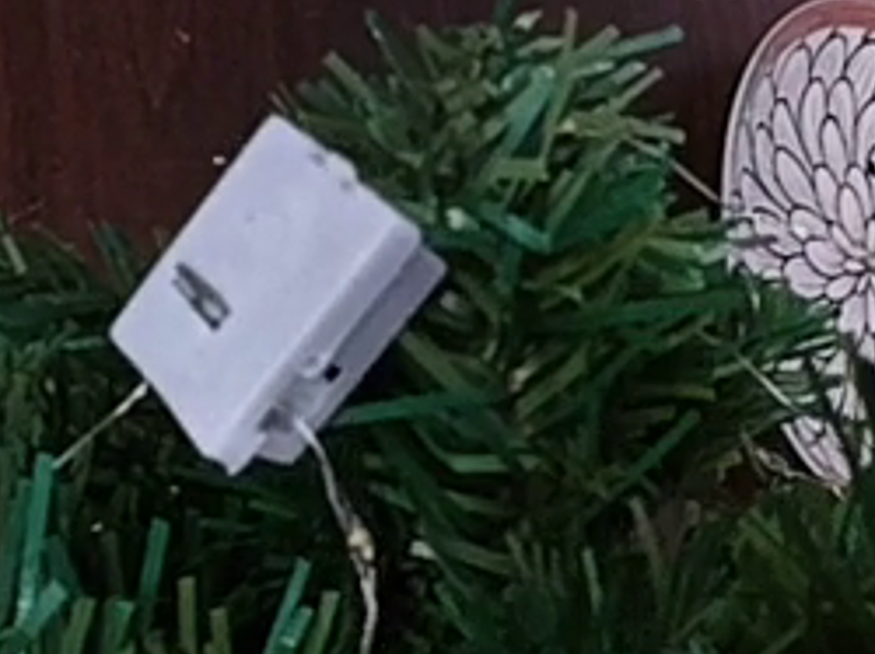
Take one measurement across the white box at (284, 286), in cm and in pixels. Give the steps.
Actual span ≈ 2.6 cm
Edge pixels: (180, 420), (366, 183)
Span in pixels = √((366 − 180)² + (420 − 183)²) = 301 px
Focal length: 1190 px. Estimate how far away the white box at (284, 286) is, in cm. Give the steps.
Depth = focal length × actual span ÷ span in pixels = 1190 × 2.6 ÷ 301 = 10.3 cm
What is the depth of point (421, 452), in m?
0.119
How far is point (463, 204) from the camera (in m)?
0.120
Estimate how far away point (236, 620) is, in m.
0.114
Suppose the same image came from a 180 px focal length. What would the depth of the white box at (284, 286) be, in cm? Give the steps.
Depth = focal length × actual span ÷ span in pixels = 180 × 2.6 ÷ 301 = 1.6 cm
